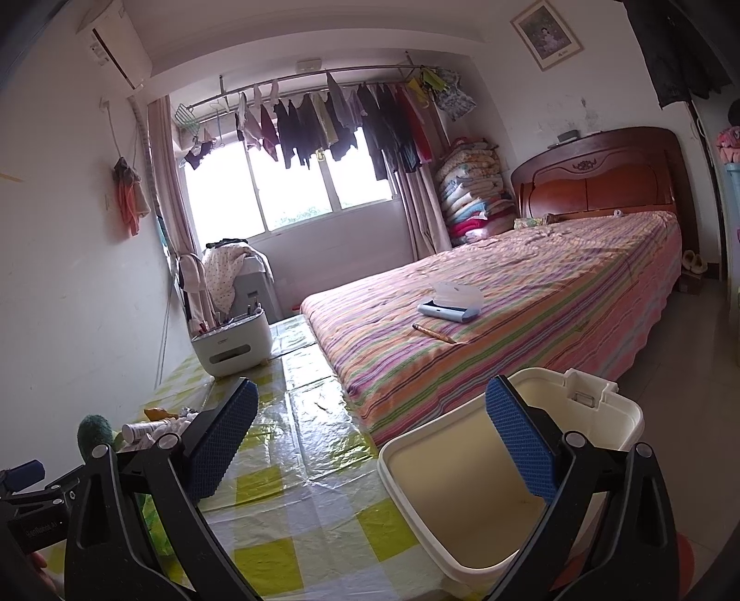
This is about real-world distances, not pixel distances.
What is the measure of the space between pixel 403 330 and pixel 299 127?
236.7 cm

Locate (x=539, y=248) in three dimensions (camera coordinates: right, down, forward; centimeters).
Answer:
(70.1, -22.6, 102.7)

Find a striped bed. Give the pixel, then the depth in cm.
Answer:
(509, 296), 57.2 cm

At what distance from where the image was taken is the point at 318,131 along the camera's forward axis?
7.081ft

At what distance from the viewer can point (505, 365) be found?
0.449 meters

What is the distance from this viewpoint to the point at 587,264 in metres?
0.620

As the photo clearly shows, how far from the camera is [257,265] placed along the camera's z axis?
2172mm

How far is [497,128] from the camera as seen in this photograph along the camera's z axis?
223.3cm

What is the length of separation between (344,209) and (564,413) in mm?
2982

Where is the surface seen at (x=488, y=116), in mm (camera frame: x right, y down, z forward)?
(1183, -1891, 2248)

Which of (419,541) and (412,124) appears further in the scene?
(412,124)

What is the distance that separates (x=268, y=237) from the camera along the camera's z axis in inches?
106.38

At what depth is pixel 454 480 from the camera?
263mm

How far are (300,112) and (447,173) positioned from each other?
1601 millimetres

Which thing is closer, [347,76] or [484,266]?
[484,266]

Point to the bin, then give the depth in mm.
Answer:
(467, 486), 256 mm

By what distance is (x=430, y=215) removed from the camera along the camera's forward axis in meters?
2.886

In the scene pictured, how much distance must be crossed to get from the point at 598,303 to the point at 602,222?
1174mm
